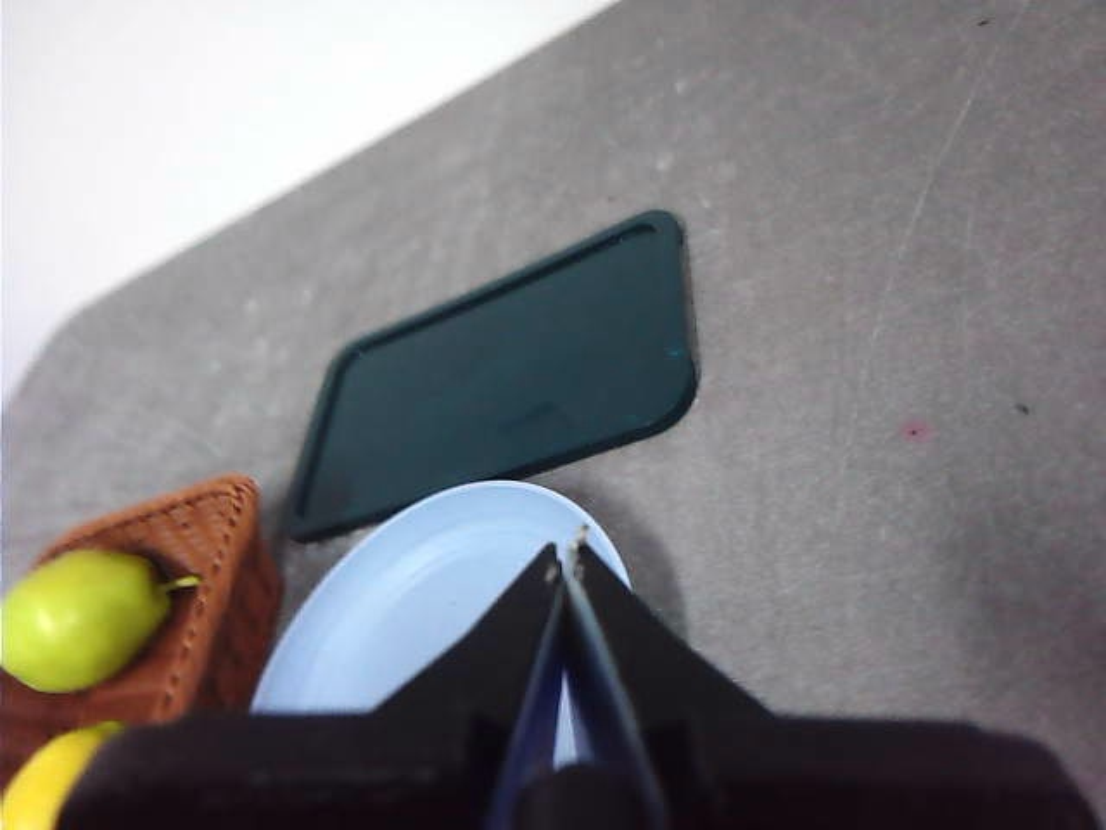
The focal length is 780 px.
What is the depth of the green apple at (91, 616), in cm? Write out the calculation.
Real size ≈ 7.3 cm
Edges: (36, 569), (136, 654)
Size in the image = sqrt((136 - 36)^2 + (654 - 569)^2) = 131 px
Distance = focal length * real size / size in the image = 780 * 7.3 / 131 = 43.5 cm
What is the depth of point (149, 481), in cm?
61.4
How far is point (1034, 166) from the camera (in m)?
0.35
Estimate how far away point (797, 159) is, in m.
0.43
